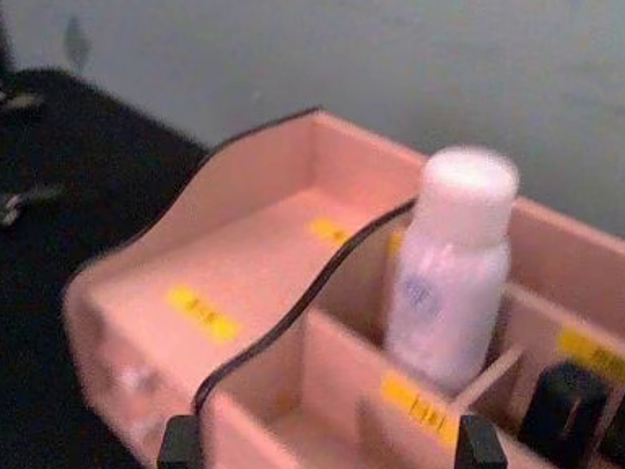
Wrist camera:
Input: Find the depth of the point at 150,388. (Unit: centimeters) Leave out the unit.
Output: 32.2
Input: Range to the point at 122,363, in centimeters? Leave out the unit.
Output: 33.9
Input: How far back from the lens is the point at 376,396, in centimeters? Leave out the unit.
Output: 28.1
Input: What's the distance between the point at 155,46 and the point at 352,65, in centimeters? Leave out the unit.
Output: 27.4
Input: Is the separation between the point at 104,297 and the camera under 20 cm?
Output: no
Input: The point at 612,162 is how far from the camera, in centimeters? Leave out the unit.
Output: 38.1
